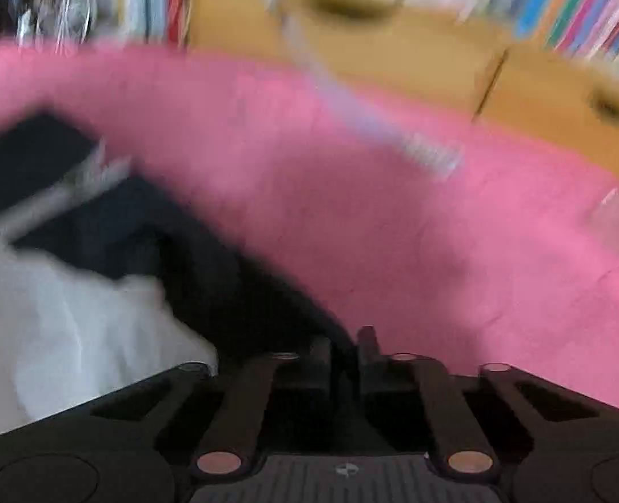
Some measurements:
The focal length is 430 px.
the spot at pixel (375, 250) distance to camera = 232 mm
distance from camera to the spot at pixel (2, 122) = 250 mm
camera depth of the spot at pixel (45, 135) = 220 mm
the spot at pixel (398, 186) distance to camera = 263 mm
the spot at pixel (134, 7) camera range = 324 mm
lens-to-spot at pixel (530, 32) distance = 261 mm
true distance the spot at pixel (398, 186) to the spot at pixel (390, 2) = 132 mm
